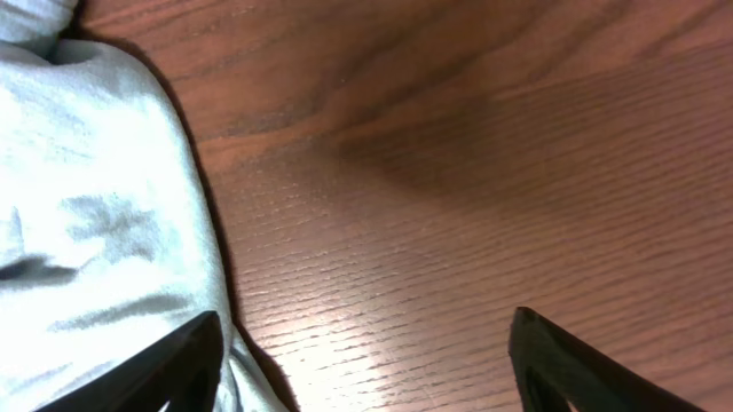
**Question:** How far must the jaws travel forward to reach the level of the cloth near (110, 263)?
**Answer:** 0.077 metres

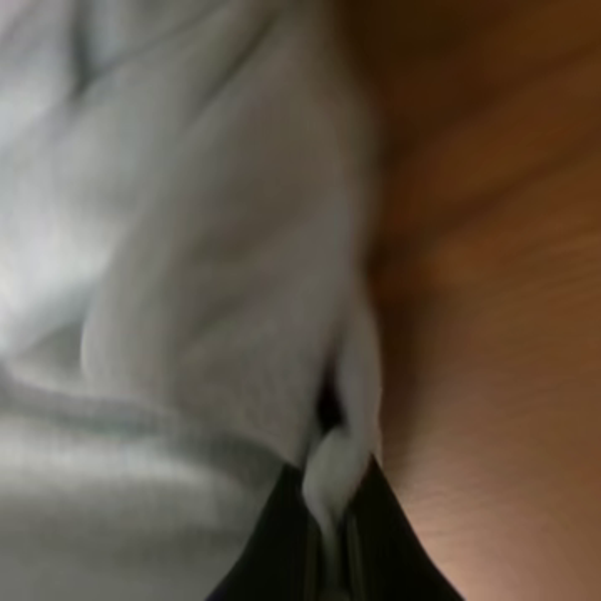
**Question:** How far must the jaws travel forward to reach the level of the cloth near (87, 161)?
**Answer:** 0.078 metres

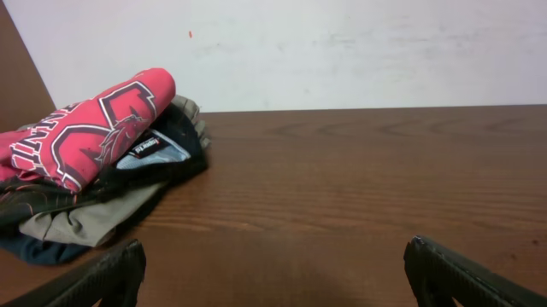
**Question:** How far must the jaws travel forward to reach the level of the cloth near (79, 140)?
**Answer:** 0.190 metres

